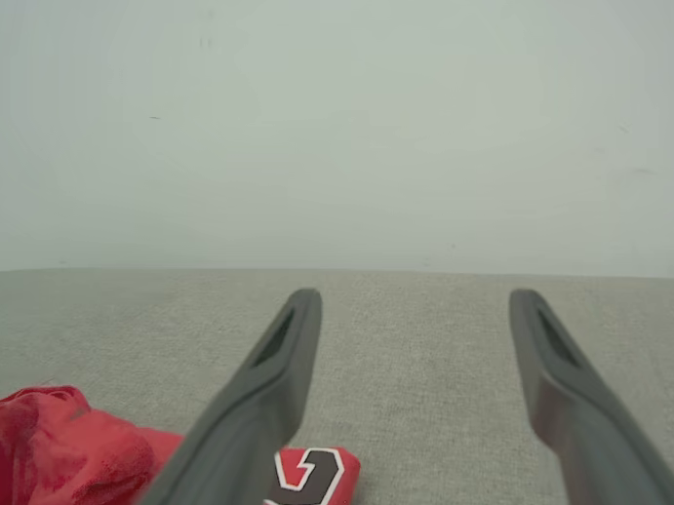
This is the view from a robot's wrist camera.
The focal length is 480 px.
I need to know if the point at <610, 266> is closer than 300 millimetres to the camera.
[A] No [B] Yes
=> [A]
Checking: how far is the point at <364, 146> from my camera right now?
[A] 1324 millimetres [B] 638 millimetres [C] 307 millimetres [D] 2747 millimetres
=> [B]
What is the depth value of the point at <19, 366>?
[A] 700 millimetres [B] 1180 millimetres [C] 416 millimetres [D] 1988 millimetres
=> [C]
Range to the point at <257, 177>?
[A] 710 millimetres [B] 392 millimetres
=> [A]
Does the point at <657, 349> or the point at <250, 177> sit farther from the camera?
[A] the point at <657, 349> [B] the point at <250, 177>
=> [B]
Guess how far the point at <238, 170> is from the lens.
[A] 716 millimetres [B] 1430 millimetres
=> [A]
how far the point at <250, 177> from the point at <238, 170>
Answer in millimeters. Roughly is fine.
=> 20 millimetres
